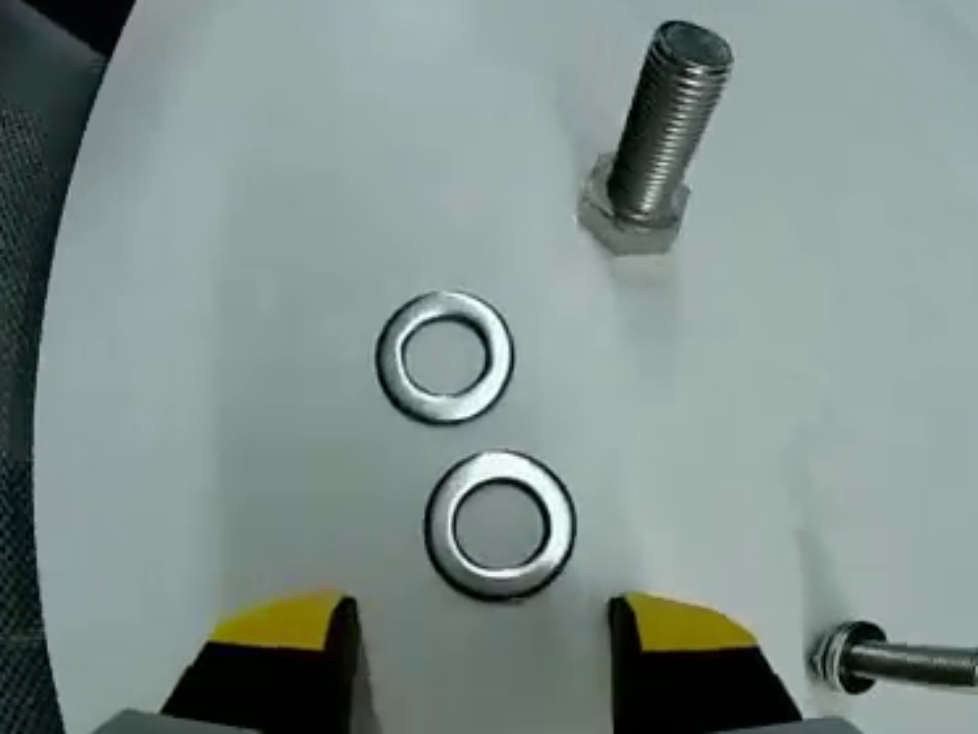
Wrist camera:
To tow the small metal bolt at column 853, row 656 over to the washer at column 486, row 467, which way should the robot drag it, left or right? left
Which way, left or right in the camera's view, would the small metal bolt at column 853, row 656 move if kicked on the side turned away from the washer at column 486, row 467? left
